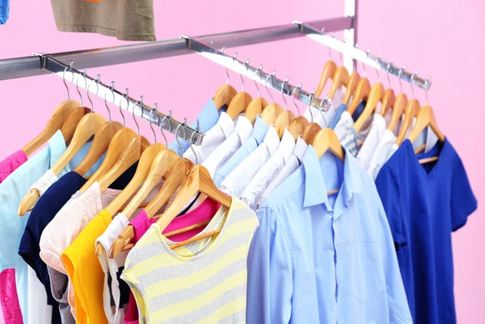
In camera coordinates, the shirt collar located at [318, 179] has a depth of 2.50 m.
Between the shirt sleeve located at [391, 205] and the wooden hanger located at [134, 181], the distance is 0.79 m.
